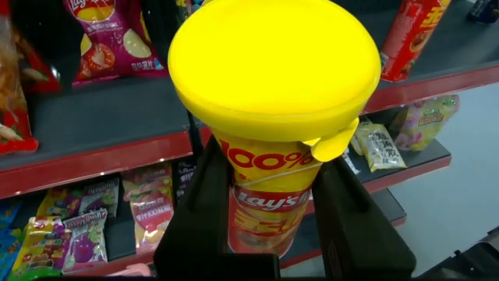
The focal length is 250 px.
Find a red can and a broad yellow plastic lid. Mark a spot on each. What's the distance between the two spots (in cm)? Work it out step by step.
Red can: pixel (419, 14), depth ≈ 41.2 cm
Broad yellow plastic lid: pixel (279, 92), depth ≈ 6.4 cm
Difference in the image plane ≈ 33.9 cm
Depth difference = 41.2 - 6.4 = 34.8 cm
Distance = sqrt(difference in the image plane^2 + depth difference^2) = sqrt(33.9^2 + 34.8^2) = 48.6 cm
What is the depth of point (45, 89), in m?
0.453
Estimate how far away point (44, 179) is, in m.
0.356
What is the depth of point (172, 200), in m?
0.730
